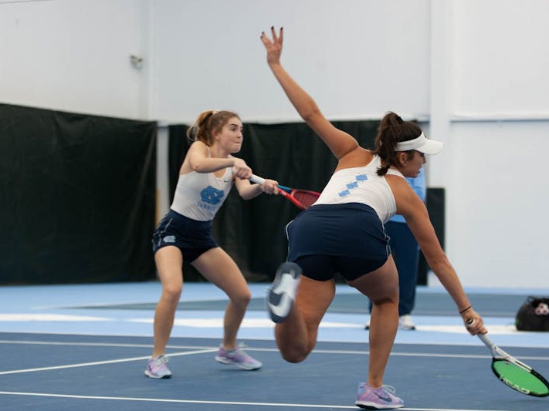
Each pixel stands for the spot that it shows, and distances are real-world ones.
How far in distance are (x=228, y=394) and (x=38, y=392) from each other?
95 centimetres

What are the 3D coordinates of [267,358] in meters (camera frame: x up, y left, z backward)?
(-1.02, 0.05, -11.32)

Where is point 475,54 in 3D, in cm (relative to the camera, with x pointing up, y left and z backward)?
(258, -343, -2894)

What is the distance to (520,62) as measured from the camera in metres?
28.3

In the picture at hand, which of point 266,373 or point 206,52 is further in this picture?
point 206,52

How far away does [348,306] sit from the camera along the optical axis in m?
19.9

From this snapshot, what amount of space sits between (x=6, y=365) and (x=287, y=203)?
2039cm

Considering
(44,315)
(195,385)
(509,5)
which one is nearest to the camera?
(195,385)

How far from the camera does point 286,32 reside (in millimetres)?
31108

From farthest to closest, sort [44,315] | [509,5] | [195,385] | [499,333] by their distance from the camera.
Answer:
[509,5] → [44,315] → [499,333] → [195,385]

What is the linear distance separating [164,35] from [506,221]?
26.6ft

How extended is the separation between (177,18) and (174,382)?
23.8 m

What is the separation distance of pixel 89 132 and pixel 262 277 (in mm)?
4130

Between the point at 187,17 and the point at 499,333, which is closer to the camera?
the point at 499,333

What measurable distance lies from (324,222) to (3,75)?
21.7m

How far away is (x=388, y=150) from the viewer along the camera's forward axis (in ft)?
24.1

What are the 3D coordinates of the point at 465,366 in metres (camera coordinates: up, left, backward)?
(-1.00, -1.18, -10.53)

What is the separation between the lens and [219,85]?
31940mm

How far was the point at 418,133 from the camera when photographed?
7348 millimetres

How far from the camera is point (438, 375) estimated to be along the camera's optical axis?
9.78 meters

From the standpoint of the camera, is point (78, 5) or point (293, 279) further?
point (78, 5)

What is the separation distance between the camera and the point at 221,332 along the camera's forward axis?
577 inches

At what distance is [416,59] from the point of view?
29.6 m
